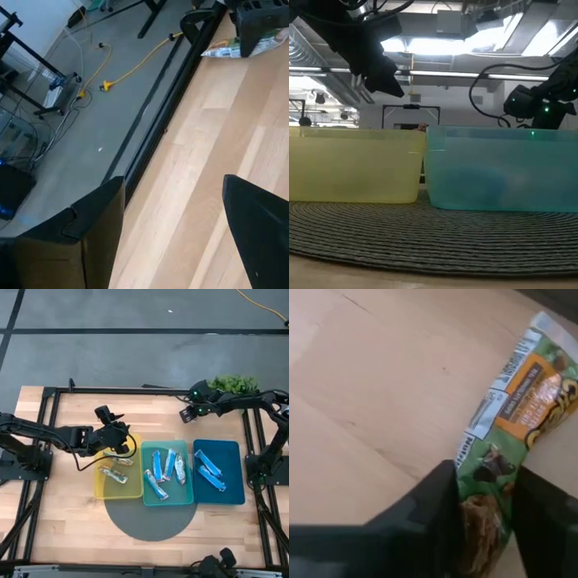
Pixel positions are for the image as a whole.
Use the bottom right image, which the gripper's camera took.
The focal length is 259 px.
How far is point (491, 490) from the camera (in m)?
0.090
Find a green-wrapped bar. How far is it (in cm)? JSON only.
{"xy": [526, 409], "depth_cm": 9.3}
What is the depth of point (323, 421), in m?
0.120
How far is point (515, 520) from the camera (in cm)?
9.6
